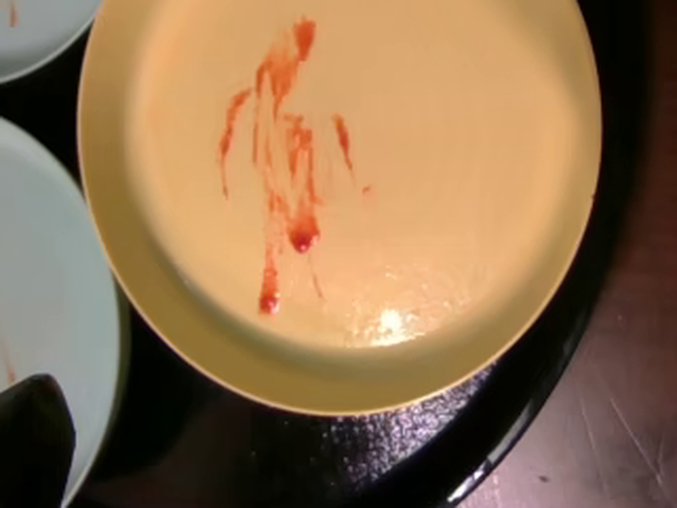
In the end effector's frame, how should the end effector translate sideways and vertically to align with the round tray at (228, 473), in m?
Left 0.060 meters; down 0.136 meters
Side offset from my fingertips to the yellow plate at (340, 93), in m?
Left 0.017 meters
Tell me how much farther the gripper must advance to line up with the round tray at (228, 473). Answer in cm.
11.0 centimeters
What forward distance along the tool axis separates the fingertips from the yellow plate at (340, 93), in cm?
14.6 centimeters
